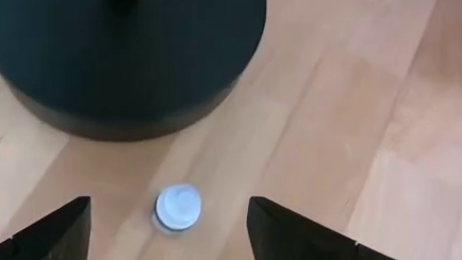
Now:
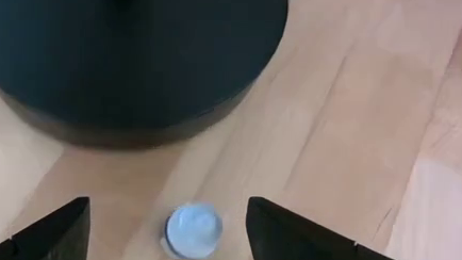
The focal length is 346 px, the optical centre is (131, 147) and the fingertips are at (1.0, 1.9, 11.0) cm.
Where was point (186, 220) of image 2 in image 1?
[172, 196]
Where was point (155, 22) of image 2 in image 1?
[149, 27]
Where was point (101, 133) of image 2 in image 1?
[100, 126]
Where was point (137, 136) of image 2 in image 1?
[132, 129]
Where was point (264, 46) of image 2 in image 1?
[246, 45]
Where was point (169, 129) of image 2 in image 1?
[160, 122]
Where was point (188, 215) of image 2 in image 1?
[173, 192]
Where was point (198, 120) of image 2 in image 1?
[186, 115]
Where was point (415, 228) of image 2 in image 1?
[373, 211]
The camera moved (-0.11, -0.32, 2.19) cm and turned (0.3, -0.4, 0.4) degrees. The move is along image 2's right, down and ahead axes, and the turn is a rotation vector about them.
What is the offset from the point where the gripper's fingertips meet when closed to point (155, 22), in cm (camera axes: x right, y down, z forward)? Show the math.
Match in image 1: (149, 27)
Lens distortion: small
Corrected for the turn = (149, 27) rotated by (-0.3, 0.4, -0.4) degrees = (151, 29)
Shift in y = 29 - 22 = 7 px, too small to triangulate
Depth by eye ≈ 15.1 cm
Right of the camera = (x - centre x) × depth / focal length = (155 - 131) × 15.1 / 346 = 1.0 cm
Down from the camera = (y - centre y) × depth / focal length = (22 - 147) × 15.1 / 346 = -5.5 cm
From the fingertips = (right, down, depth) - fingertips = (1.0, -5.5, 15.1) - (1.0, 1.9, 11.0) = (0.0, -7.4, 4.1) cm
Would the fingertips close on that exact spot? no
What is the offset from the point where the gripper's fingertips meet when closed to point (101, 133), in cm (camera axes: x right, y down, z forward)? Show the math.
Match in image 1: (100, 126)
Lens distortion: small
Corrected for the turn = (100, 126) rotated by (-0.3, 0.4, -0.4) degrees = (102, 128)
Shift in y = 128 - 133 = -5 px, too small to triangulate
Depth by eye ≈ 14.2 cm
Right of the camera = (x - centre x) × depth / focal length = (101 - 131) × 14.2 / 346 = -1.2 cm
Down from the camera = (y - centre y) × depth / focal length = (133 - 147) × 14.2 / 346 = -0.6 cm
From the fingertips = (right, down, depth) - fingertips = (-1.2, -0.6, 14.2) - (1.0, 1.9, 11.0) = (-2.2, -2.5, 3.2) cm
Would the fingertips close on that exact spot? no
